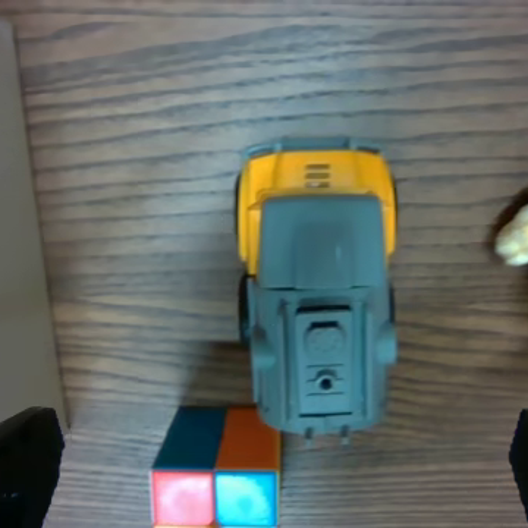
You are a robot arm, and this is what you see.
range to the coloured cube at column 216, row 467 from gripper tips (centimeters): 10
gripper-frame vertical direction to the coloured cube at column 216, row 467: down
